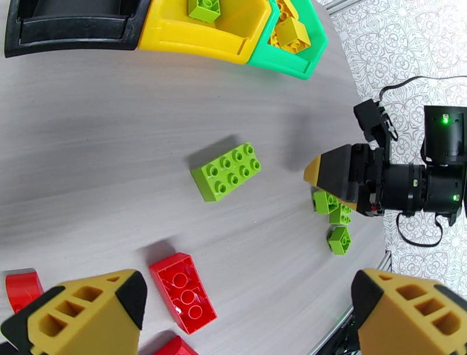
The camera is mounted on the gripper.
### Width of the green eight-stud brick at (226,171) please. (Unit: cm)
3.2cm

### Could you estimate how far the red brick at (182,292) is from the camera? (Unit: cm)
17.0cm

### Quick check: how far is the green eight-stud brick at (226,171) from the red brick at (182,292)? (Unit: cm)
11.1cm

